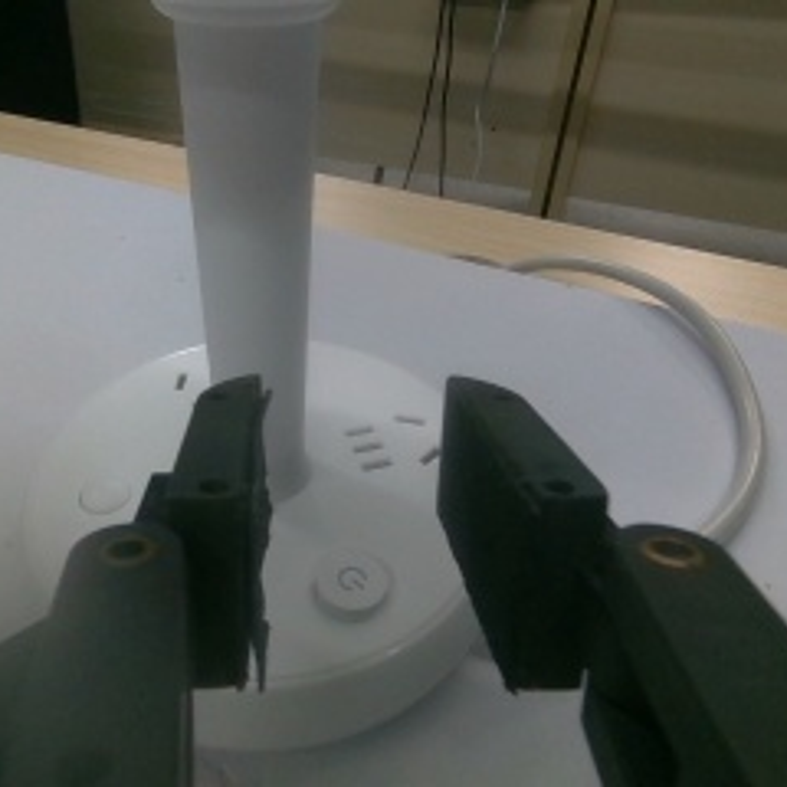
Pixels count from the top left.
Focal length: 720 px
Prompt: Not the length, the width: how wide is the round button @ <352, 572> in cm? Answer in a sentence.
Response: The real-world width of the round button @ <352, 572> is close to 1.5 cm.

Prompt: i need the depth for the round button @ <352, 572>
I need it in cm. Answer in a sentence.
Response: The z-distance from the camera to the round button @ <352, 572> is 14.9 cm.

